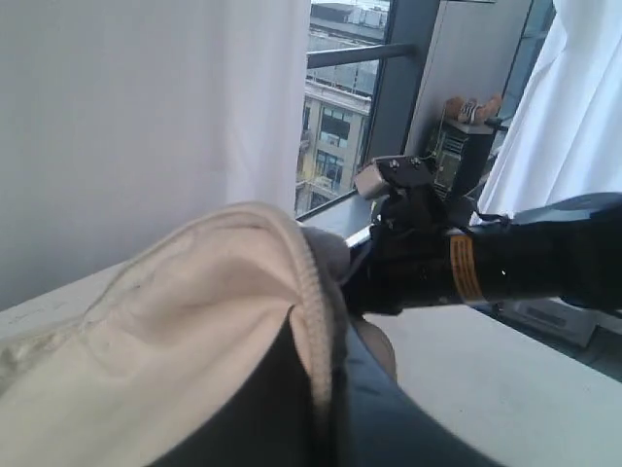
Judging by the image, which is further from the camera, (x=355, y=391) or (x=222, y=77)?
(x=222, y=77)

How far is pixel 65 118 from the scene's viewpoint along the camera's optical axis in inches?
23.94

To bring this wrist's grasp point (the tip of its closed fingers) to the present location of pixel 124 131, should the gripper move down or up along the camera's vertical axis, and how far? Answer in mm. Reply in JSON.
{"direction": "up", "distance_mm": 145}

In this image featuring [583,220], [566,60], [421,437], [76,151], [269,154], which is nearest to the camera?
[421,437]

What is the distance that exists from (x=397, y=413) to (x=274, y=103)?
86.7 cm

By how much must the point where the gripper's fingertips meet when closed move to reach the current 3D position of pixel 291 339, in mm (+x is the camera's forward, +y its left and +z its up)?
(-23, 5, 6)

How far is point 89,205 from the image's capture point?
0.686 m

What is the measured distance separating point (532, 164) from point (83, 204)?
1.439 meters

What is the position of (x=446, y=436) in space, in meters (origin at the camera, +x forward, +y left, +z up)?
(0.067, -0.019, -0.031)

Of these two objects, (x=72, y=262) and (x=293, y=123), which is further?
(x=293, y=123)

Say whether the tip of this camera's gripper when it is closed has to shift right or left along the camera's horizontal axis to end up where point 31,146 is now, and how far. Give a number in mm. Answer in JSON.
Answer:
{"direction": "left", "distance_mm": 342}

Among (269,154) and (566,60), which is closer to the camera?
(269,154)

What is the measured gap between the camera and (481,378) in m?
0.693

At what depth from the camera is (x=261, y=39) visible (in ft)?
2.725

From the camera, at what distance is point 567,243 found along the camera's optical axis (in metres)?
0.310

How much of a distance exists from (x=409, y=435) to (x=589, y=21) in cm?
172.7

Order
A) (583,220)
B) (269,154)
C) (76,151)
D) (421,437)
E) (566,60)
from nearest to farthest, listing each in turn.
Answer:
(421,437) → (583,220) → (76,151) → (269,154) → (566,60)

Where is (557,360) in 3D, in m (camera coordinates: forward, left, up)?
(0.752, -0.385, -0.231)

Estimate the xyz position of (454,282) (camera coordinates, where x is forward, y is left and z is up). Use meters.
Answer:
(0.349, -0.105, -0.051)

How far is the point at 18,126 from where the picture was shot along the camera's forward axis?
1.872 feet

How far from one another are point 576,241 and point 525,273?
0.038m

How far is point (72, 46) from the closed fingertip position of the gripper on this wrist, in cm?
59.1

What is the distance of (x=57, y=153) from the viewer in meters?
0.620

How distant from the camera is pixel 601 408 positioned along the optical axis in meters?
0.664

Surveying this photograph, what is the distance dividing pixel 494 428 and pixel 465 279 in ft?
1.210

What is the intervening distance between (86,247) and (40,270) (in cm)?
6.6

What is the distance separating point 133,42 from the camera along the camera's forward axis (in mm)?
645
